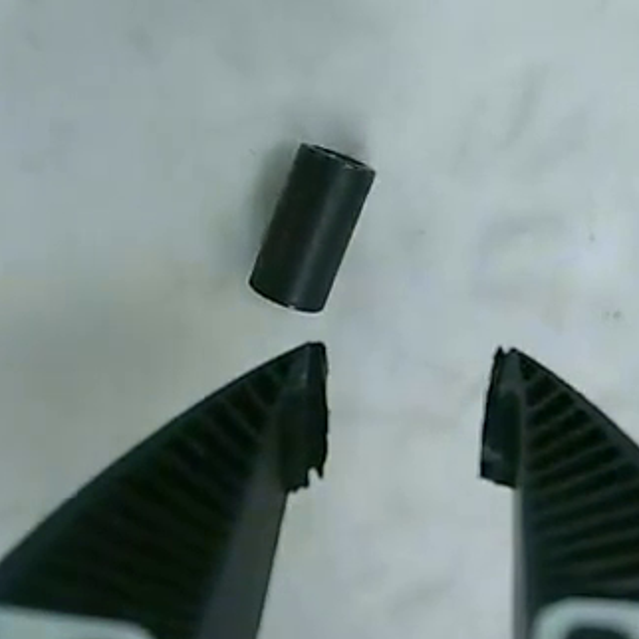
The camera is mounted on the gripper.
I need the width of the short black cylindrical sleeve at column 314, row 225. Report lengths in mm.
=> 18 millimetres
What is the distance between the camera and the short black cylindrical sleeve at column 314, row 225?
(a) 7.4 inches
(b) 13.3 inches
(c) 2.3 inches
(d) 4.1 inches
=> (a)
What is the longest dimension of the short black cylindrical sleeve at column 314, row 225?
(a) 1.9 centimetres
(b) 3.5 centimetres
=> (b)
